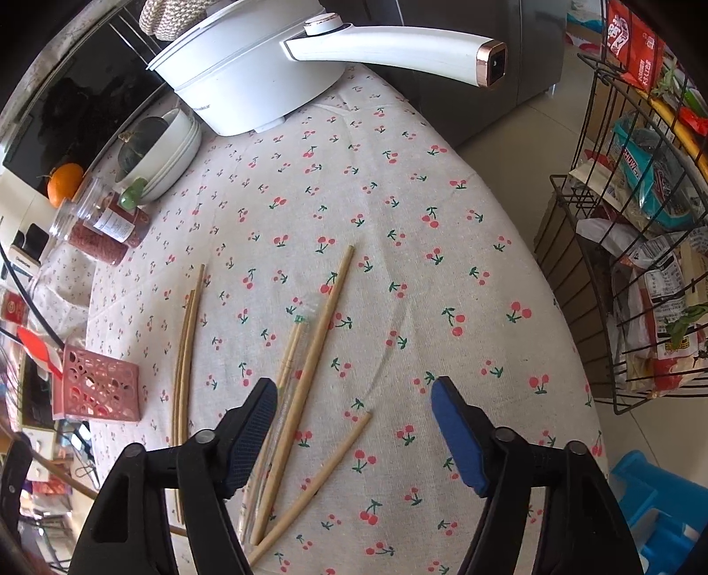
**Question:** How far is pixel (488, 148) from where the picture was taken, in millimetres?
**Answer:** Pixel (488, 148) sits about 526 millimetres away.

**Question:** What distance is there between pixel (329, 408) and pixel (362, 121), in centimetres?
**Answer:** Roughly 27.1 centimetres.

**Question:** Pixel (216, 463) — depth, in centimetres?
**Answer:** It's roughly 6.3 centimetres from the lens.

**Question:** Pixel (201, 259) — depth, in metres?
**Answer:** Depth: 0.242 metres.

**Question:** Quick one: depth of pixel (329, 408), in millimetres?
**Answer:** It's 165 millimetres away.

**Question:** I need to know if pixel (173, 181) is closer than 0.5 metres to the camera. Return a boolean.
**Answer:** true

